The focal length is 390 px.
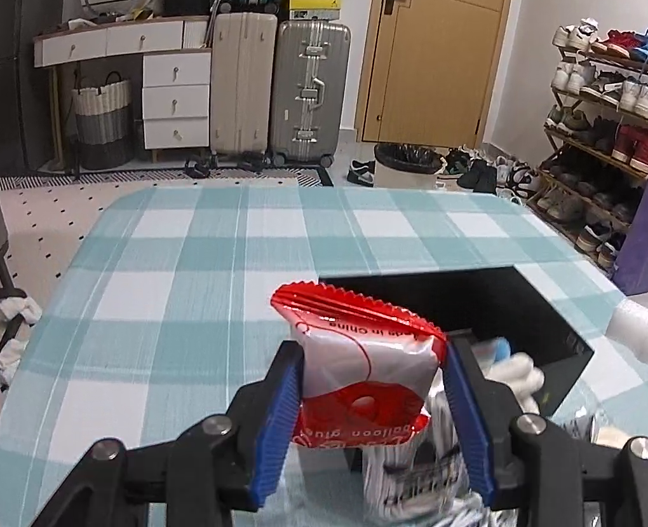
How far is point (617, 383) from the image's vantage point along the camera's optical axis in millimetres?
285

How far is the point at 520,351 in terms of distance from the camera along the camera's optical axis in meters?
0.295

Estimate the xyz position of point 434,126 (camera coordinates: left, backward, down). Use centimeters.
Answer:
(-72.0, -240.0, -91.3)

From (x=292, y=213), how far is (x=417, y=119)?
2130 mm

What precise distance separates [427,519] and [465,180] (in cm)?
189.1

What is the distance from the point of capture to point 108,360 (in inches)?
10.98

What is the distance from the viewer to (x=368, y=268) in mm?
430

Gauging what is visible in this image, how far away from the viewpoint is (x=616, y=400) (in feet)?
0.878

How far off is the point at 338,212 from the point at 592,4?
199.2cm

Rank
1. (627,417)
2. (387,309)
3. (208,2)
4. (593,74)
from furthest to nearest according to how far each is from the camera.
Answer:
(208,2)
(593,74)
(627,417)
(387,309)

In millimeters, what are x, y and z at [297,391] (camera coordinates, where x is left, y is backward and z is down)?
(8, -105, 36)

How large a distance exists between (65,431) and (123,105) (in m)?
1.910

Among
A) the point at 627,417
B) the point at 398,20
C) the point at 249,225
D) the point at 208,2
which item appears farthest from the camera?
the point at 398,20

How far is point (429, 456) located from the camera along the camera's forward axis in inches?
6.81

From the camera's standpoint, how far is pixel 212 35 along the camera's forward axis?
1.535m

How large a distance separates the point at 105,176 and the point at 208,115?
0.602 metres

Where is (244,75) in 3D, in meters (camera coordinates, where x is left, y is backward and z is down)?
(0.394, -1.650, -0.864)

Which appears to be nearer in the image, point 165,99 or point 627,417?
point 627,417

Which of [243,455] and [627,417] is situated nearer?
[243,455]

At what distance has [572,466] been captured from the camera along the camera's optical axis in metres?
0.056

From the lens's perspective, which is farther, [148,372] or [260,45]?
[260,45]

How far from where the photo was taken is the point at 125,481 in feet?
0.210

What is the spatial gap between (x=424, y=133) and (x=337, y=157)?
742 millimetres
